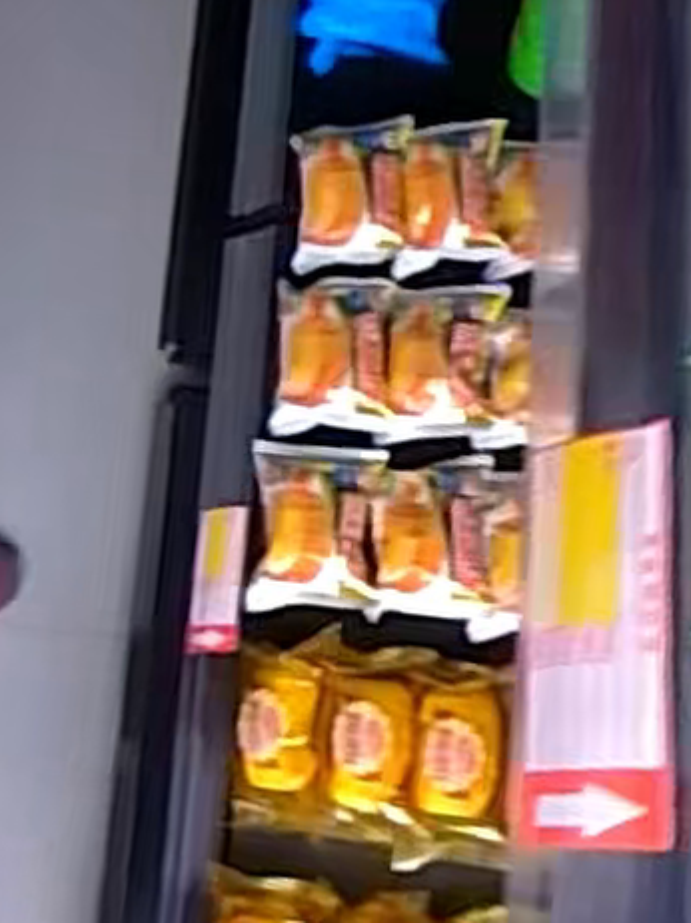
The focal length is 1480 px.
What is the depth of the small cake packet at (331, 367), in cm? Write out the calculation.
Endpoints: (334, 278), (334, 429)
Actual size ≈ 9.6 cm
Size in the image = 429 - 278 = 151 px
Distance from the camera = focal length · actual size / size in the image = 1480 · 9.6 / 151 = 94.1 cm
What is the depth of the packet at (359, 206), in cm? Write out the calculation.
Endpoints: (351, 126), (351, 267)
Actual size ≈ 9.2 cm
Size in the image = 267 - 126 = 141 px
Distance from the camera = focal length · actual size / size in the image = 1480 · 9.2 / 141 = 96.6 cm
